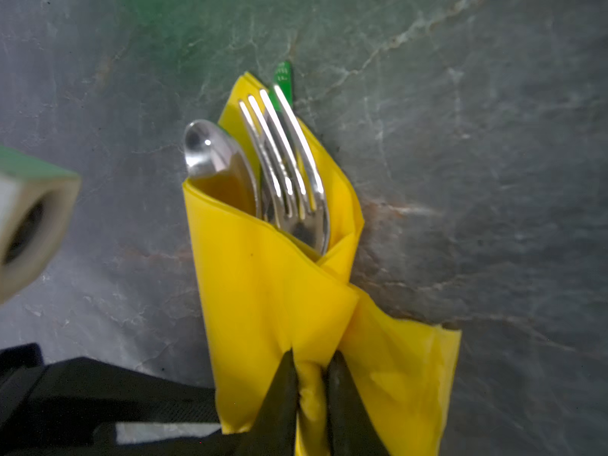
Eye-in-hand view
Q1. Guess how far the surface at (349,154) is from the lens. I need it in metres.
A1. Roughly 0.087 metres.

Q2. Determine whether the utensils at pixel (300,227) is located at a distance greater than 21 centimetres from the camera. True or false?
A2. False.

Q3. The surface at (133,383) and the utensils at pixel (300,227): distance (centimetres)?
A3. Approximately 8.3 centimetres.

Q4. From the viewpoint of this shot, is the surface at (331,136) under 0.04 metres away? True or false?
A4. False.

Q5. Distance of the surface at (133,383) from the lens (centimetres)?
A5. 10.0 centimetres.

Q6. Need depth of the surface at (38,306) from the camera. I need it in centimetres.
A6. It's roughly 22.8 centimetres from the lens.

